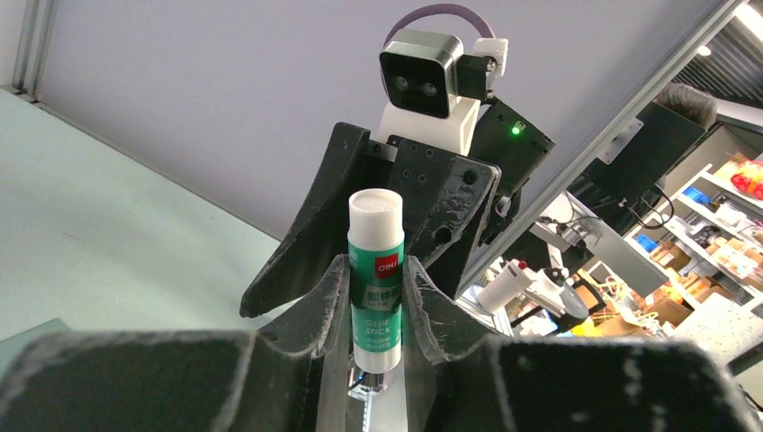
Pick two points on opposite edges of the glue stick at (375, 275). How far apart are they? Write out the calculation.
True size ≈ 7.1 cm
Endpoints: (375, 189), (375, 373)
Size in pixels = 373 − 189 = 184 px
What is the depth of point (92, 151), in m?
0.738
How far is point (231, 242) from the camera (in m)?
0.766
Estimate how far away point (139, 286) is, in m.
0.576
